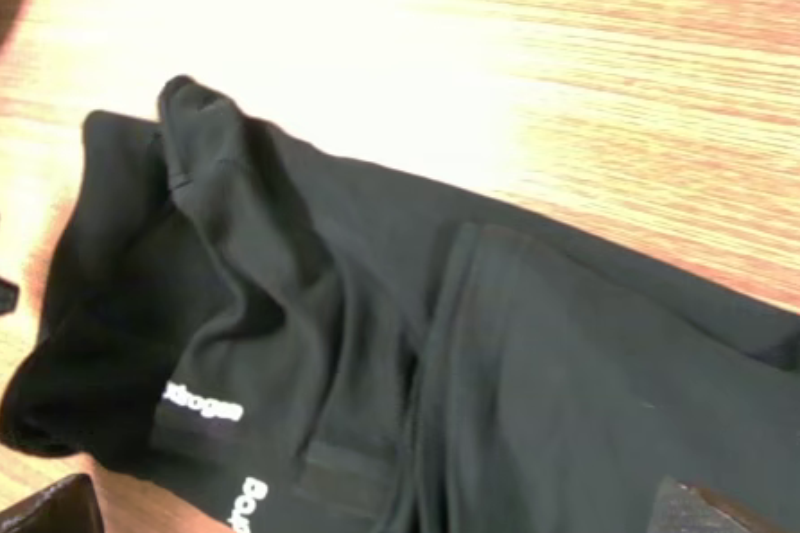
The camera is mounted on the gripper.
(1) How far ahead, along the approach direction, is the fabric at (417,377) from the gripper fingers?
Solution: 12.4 cm
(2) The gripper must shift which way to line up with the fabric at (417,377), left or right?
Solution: Right
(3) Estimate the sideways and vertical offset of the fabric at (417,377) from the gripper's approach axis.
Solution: 1.0 cm to the right / 5.5 cm down
